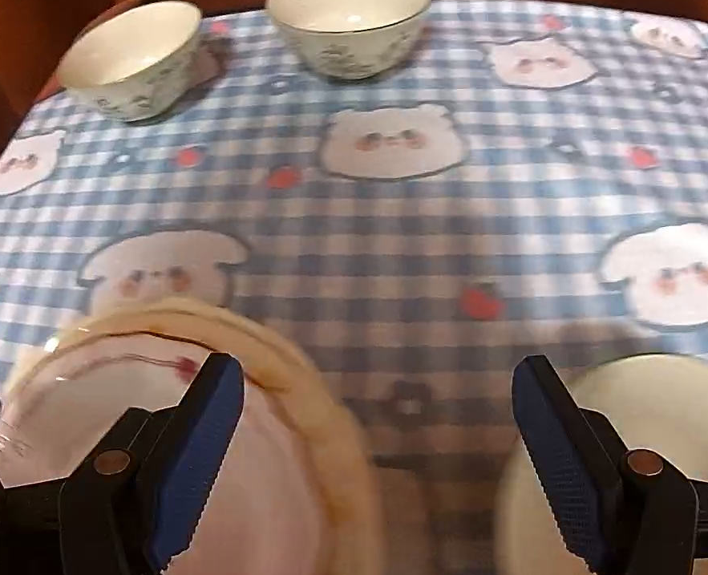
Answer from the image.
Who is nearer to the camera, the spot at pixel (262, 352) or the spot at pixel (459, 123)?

spot at pixel (262, 352)

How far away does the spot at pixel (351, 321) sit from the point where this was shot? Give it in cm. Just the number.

27.3

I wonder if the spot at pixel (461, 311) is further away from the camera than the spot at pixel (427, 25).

Nope.

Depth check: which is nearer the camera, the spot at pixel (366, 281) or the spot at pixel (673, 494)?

spot at pixel (673, 494)

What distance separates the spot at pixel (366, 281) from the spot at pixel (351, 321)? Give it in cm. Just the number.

2.7

